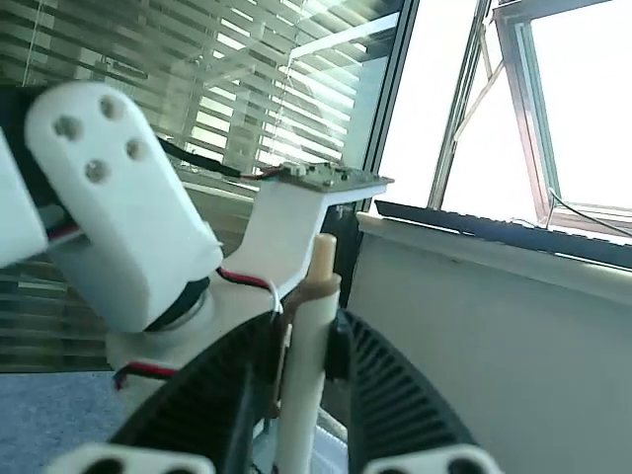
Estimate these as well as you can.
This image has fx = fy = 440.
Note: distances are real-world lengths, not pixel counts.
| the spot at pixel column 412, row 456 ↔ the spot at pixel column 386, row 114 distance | 72 centimeters. |
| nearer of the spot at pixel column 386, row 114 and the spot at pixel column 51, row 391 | The spot at pixel column 51, row 391. |
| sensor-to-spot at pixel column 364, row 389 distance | 9 centimeters. |
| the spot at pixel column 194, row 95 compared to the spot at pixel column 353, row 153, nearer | The spot at pixel column 194, row 95. |
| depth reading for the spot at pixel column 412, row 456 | 8 centimeters. |
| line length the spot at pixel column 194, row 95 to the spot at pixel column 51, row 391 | 40 centimeters. |
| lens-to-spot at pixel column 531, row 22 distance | 79 centimeters. |
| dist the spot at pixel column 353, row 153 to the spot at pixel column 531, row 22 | 40 centimeters. |
